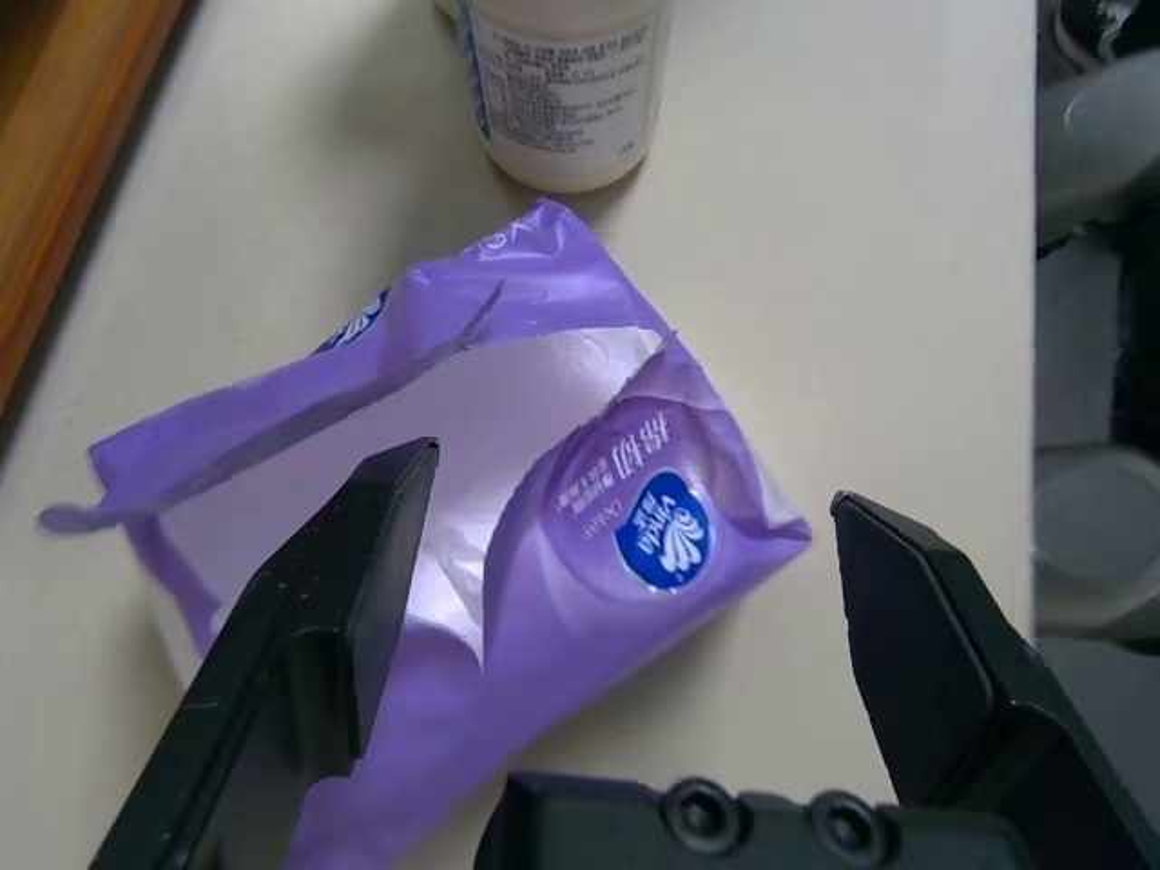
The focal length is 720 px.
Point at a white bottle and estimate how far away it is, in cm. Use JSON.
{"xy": [566, 73], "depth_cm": 18.1}
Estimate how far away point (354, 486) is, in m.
0.090
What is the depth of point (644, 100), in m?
0.201
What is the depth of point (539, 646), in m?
0.135
